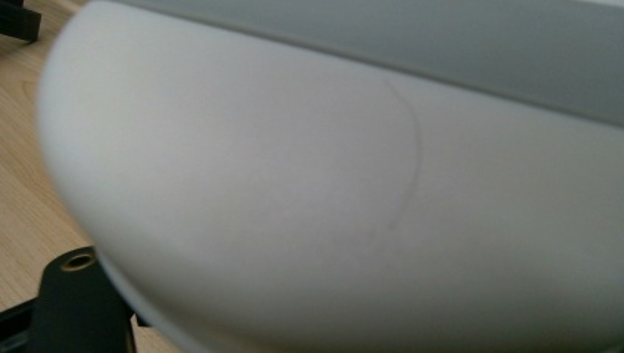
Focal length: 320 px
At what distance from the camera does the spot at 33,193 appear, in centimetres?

approximately 17.3 centimetres

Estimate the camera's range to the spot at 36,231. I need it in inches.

approximately 6.3 inches

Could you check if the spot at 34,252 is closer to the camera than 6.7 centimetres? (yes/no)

no

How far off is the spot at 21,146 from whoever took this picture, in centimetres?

approximately 19.5 centimetres

